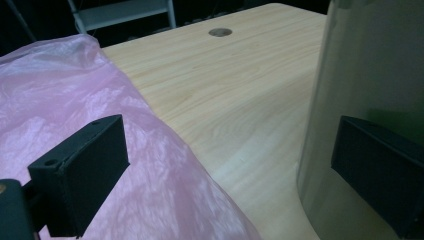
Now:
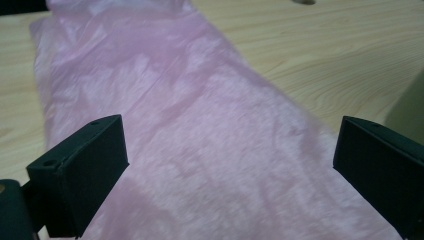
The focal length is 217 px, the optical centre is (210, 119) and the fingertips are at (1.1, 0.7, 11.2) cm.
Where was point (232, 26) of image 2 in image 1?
[146, 69]
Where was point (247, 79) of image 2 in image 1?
[137, 124]
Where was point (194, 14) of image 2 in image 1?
[107, 65]
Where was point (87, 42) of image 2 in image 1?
out of view
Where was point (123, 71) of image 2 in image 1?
[11, 139]
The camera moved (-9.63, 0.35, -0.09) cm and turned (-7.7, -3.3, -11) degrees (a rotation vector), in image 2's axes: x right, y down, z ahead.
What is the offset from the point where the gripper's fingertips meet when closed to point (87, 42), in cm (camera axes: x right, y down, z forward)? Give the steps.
Same point in image 1: out of view, so can't triangulate
Depth ~ 26.0 cm
Right of the camera ~ -14.9 cm
Down from the camera ~ -9.3 cm
Offset = (right, down, depth) - fingertips = (-14.9, -9.3, 26.0) - (1.1, 0.7, 11.2) = (-16.0, -10.0, 14.8) cm
Is that point where the fingertips would close? no
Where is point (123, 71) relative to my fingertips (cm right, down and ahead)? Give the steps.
Same point in image 1: (11, 139)
Lens distortion: small
Corrected for the turn = (11, 139) rotated by (7.7, 3.3, 11) degrees = (34, 74)
Parallax in x = 34 - 123 = -89 px
Pixels from centre = 34 - 210 = -176 px
Depth = (focal length * move right - pixels from centre * move ahead) / parallax = (217 * (-9.63) - (-176) * (-0.09)) / (-89) = (-2089.71 - 15.84) / (-89) = -2105.55 / (-89) = 23.7 cm
Right of the camera = (x - centre x) * depth / focal length = (123 - 210) * 23.7 / 217 = -9.5 cm
Down from the camera = (y - centre y) * depth / focal length = (71 - 119) * 23.7 / 217 = -5.2 cm
Offset = (right, down, depth) - fingertips = (-9.5, -5.2, 23.7) - (1.1, 0.7, 11.2) = (-10.6, -5.9, 12.5) cm
Is that point where the fingertips would close? no
